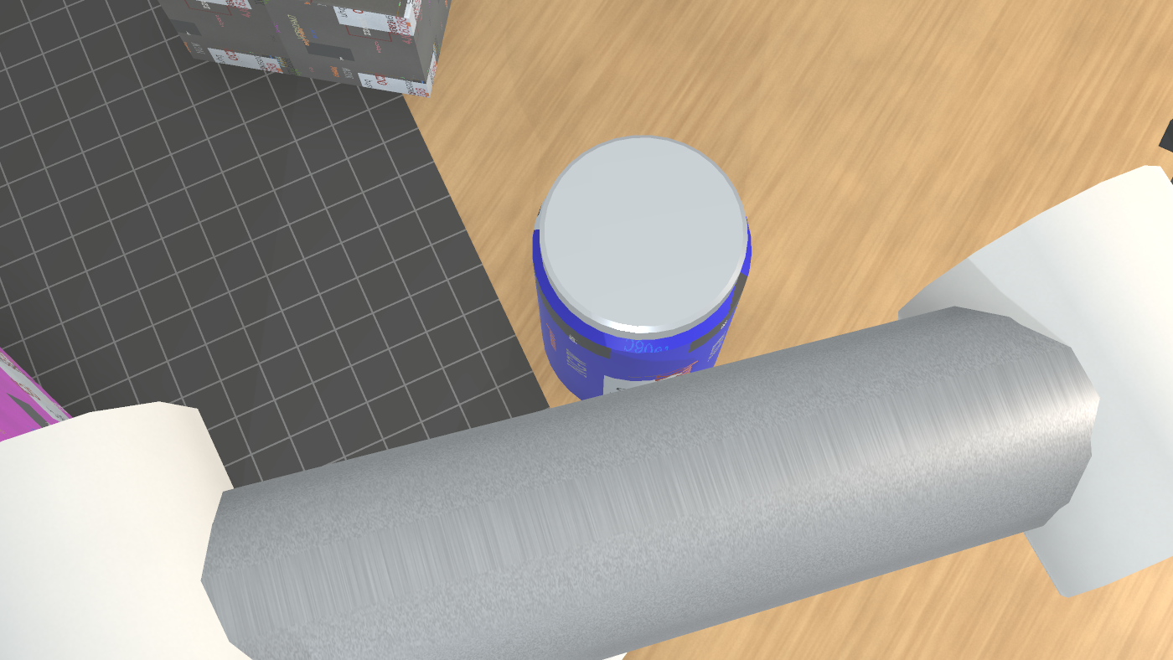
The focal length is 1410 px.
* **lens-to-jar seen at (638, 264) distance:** 21.5 in
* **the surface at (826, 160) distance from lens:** 28.3 in
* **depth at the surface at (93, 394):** 27.1 in
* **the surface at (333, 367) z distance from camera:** 27.3 in
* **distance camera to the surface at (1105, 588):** 26.2 in
